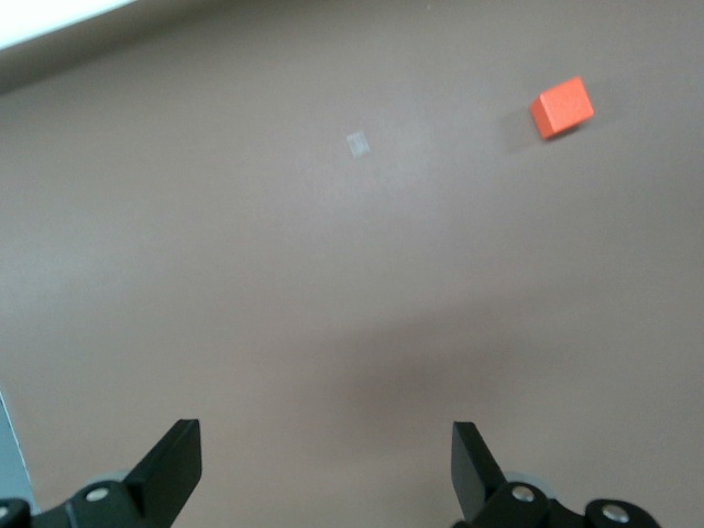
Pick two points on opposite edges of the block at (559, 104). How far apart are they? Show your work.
True span ~ 5.1 cm
Edges: (552, 88), (570, 127)
Apparent span = sqrt((570 - 552)**2 + (127 - 88)**2) = 43 px
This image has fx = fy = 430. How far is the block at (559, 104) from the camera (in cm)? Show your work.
Distance from the camera = focal length * true span / apparent span = 430 * 5.1 / 43 = 51.0 cm
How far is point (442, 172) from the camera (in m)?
0.573
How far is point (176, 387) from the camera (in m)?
0.663
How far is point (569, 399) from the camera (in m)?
0.585
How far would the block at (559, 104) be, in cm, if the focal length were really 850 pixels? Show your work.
Distance from the camera = focal length * true span / apparent span = 850 * 5.1 / 43 = 100.8 cm
